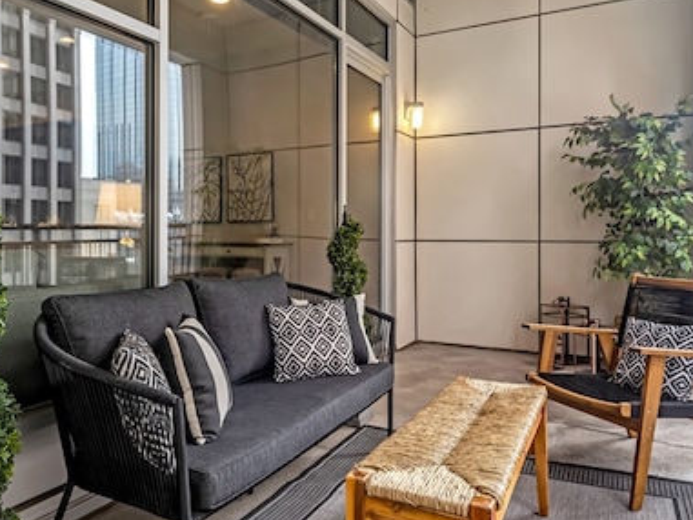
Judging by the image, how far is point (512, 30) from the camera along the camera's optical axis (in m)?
5.71

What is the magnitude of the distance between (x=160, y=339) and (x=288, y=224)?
2.08m

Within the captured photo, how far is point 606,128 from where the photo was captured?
16.1ft

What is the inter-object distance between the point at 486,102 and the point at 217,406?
462 centimetres

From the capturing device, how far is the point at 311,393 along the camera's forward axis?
2592 millimetres

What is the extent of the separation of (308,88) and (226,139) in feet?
3.73

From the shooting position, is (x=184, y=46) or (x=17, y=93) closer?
(x=17, y=93)

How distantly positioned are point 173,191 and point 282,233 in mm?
1220

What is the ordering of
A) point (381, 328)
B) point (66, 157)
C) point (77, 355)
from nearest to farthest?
point (77, 355) → point (66, 157) → point (381, 328)

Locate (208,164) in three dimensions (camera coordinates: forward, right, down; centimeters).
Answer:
(328, -79, -54)

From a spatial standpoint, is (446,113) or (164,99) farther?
(446,113)

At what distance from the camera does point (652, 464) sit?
318cm

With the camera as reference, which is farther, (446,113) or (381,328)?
(446,113)

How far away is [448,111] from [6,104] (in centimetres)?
458

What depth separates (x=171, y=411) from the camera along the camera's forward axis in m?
1.64

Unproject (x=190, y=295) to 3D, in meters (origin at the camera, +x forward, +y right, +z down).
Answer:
(2.61, -0.71, 0.16)

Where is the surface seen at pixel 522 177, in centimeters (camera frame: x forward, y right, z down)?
(570, 160, -77)

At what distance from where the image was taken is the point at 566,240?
220 inches

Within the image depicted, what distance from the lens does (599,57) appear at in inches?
213

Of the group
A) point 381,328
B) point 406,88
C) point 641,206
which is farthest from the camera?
point 406,88

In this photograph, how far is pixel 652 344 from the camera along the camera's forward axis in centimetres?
323

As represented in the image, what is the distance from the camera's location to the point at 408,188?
19.6 ft

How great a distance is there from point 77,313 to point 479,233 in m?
4.50
